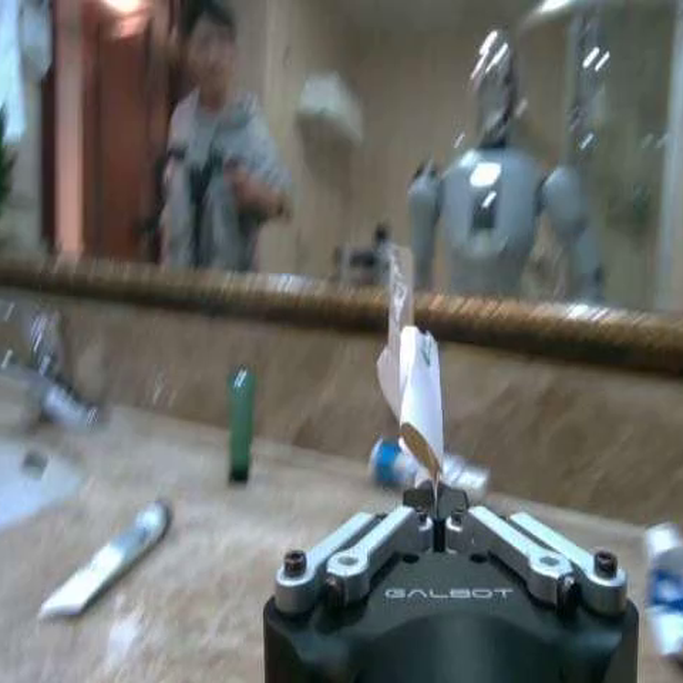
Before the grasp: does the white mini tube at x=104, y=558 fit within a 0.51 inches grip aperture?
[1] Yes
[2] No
[2]
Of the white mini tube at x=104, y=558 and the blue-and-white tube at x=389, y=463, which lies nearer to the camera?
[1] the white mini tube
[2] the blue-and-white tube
[1]
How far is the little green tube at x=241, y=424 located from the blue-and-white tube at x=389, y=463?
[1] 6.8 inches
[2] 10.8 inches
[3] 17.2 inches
[1]
